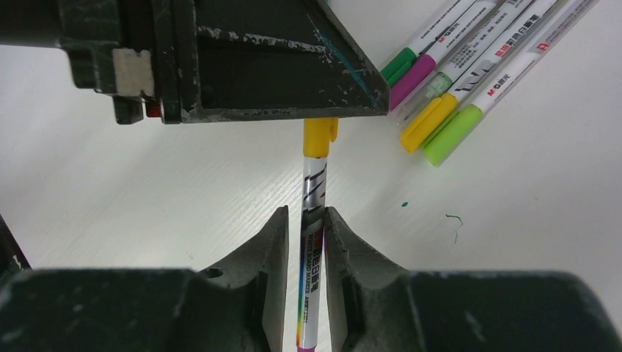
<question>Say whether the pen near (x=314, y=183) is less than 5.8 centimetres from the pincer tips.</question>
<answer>yes</answer>
